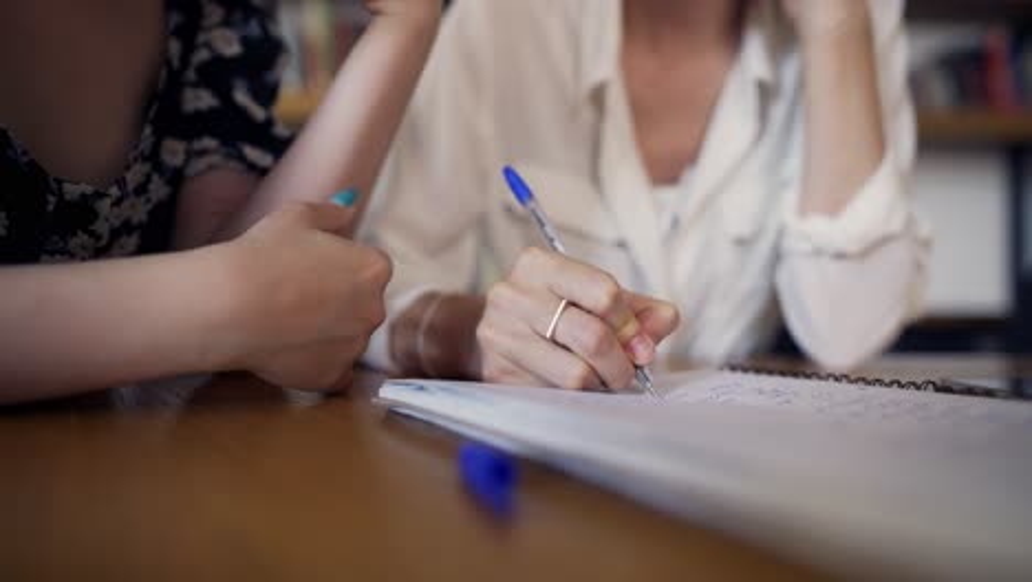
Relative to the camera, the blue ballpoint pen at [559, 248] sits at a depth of 62 centimetres.
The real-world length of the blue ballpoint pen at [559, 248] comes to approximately 15 centimetres.
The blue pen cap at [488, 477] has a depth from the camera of 42 centimetres.
